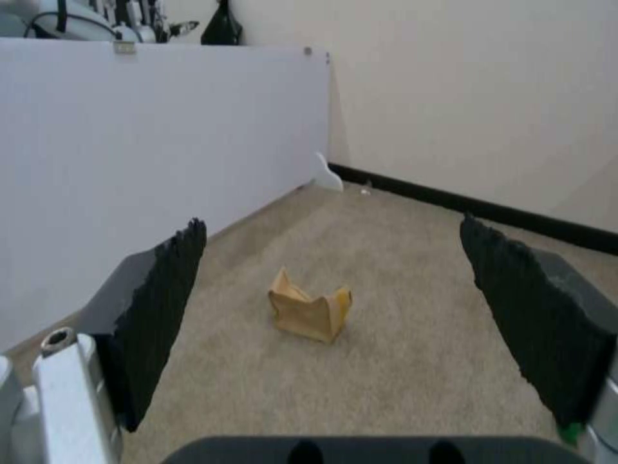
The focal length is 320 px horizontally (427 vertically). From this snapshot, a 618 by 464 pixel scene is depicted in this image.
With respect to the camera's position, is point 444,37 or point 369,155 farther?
point 369,155

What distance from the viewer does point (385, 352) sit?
2.037ft

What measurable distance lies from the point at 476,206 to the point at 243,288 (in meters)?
0.860

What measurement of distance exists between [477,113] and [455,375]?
2.460ft

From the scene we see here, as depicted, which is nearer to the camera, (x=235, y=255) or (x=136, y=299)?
(x=136, y=299)

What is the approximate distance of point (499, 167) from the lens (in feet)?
3.481

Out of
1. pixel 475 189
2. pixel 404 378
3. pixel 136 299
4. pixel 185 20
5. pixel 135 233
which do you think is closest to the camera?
pixel 136 299

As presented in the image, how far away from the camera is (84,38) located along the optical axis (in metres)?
0.908

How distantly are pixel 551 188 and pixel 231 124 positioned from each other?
1.011 m

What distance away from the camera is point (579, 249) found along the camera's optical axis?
96.9cm

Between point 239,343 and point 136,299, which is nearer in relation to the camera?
point 136,299

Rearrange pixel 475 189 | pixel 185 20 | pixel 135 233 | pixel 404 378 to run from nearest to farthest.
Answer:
pixel 404 378 → pixel 135 233 → pixel 475 189 → pixel 185 20

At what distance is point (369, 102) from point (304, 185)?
1.186ft

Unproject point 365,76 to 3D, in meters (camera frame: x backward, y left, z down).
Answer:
(-1.240, -0.217, -0.462)

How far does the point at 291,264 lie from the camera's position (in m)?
0.858

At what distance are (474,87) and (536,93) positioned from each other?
0.573ft

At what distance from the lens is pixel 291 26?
136.9 centimetres

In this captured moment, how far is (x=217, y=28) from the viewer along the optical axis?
1548mm

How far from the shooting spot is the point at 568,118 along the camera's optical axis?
3.039ft

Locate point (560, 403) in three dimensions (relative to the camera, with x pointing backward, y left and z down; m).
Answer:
(-0.081, -0.065, 0.033)

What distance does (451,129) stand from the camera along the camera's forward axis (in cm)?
111.5

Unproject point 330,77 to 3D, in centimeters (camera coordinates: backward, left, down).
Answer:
(-132.4, -8.5, -49.1)

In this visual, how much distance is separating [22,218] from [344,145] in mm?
1088
